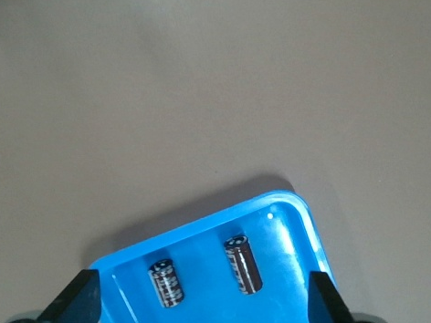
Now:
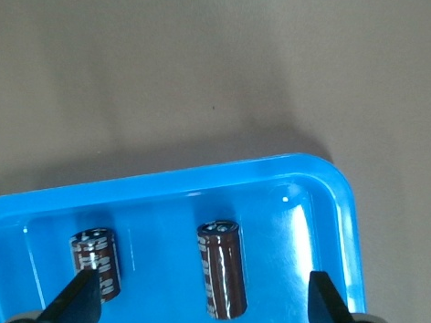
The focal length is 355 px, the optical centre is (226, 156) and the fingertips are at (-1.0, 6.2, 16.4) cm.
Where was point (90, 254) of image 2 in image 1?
[163, 278]
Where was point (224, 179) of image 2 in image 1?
[234, 215]
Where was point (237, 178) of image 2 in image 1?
[242, 213]
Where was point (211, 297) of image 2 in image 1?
[241, 283]
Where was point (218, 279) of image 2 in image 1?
[243, 271]
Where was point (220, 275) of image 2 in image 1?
[244, 269]
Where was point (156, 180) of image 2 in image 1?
[195, 226]
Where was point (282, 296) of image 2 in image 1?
[281, 271]
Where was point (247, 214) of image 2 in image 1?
[249, 229]
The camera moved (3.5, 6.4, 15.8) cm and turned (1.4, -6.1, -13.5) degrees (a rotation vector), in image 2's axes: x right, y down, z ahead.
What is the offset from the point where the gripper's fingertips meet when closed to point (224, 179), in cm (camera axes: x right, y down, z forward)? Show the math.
Same point in image 1: (234, 215)
Lens distortion: small
With the camera's turn undone = (234, 215) rotated by (-1.4, 6.1, 13.5) degrees = (257, 229)
Disparity in y = 229 − 179 = 50 px
Pixels from centre = 229 − 156 = 73 px
Depth = (focal length × move down − pixels from centre × move ahead) / disparity = (355 × 6.4 − 73 × 15.8) / 50 = (2272 − 1153.4) / 50 = 1118.6 / 50 = 22.4 cm
Right of the camera = (x − centre x) × depth / focal length = (224 − 226) × 22.4 / 355 = -0.1 cm
Down from the camera = (y − centre y) × depth / focal length = (179 − 156) × 22.4 / 355 = 1.5 cm
From the fingertips = (right, down, depth) − fingertips = (-0.1, 1.5, 22.4) − (-1.0, 6.2, 16.4) = (0.9, -4.7, 6.0) cm
Between the fingers? no
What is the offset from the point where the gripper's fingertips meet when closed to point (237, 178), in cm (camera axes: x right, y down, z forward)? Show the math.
Same point in image 1: (242, 213)
Lens distortion: small
With the camera's turn undone = (242, 213) rotated by (-1.4, 6.1, 13.5) degrees = (265, 229)
Disparity in y = 229 − 178 = 51 px
Pixels from centre = 229 − 156 = 73 px
Depth = (focal length × move down − pixels from centre × move ahead) / disparity = (355 × 6.4 − 73 × 15.8) / 51 = (2272 − 1153.4) / 51 = 1118.6 / 51 = 21.9 cm
Right of the camera = (x − centre x) × depth / focal length = (237 − 226) × 21.9 / 355 = 0.7 cm
Down from the camera = (y − centre y) × depth / focal length = (178 − 156) × 21.9 / 355 = 1.4 cm
From the fingertips = (right, down, depth) − fingertips = (0.7, 1.4, 21.9) − (-1.0, 6.2, 16.4) = (1.7, -4.8, 5.5) cm
Between the fingers? no
